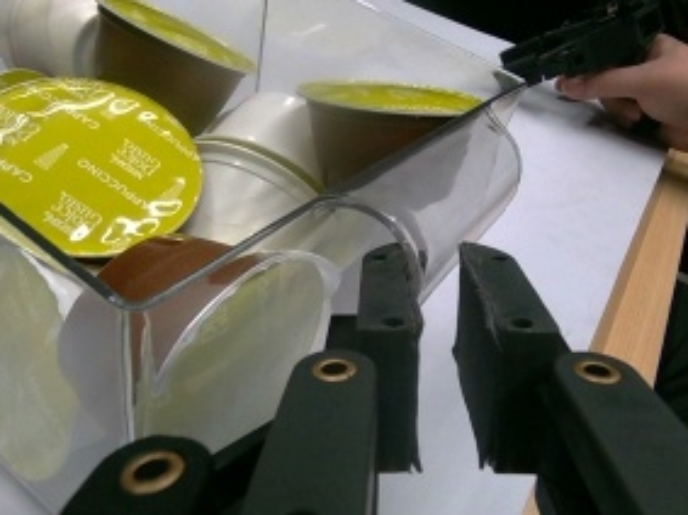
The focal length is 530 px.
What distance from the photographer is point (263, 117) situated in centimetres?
16.5

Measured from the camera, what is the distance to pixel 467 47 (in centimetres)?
57.3

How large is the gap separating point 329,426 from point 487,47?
0.618 m

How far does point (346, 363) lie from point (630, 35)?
43.8 centimetres

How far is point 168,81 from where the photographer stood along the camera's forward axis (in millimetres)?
166

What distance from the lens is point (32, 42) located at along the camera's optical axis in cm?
18.4

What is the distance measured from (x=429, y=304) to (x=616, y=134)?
1.096 ft

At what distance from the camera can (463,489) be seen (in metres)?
0.160

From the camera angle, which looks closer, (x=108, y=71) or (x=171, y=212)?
(x=171, y=212)

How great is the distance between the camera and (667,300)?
0.293m

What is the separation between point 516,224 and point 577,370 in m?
0.236

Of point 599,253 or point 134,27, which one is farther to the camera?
point 599,253

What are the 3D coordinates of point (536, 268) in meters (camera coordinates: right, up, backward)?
(0.098, -0.006, -0.262)

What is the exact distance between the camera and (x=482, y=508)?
156 mm

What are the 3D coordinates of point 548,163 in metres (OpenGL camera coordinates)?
(0.146, 0.067, -0.367)

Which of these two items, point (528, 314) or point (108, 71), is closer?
point (528, 314)

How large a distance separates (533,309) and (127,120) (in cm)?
11.5

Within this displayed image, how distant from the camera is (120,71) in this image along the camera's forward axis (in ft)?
0.551

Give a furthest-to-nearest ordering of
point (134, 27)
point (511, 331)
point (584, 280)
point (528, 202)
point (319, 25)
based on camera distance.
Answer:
point (528, 202) > point (584, 280) > point (319, 25) > point (134, 27) > point (511, 331)

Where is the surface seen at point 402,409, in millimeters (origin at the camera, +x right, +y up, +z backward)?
(9, -22, -77)

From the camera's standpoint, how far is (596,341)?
0.237m

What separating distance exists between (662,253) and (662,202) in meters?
0.085

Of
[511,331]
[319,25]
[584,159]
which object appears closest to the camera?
[511,331]
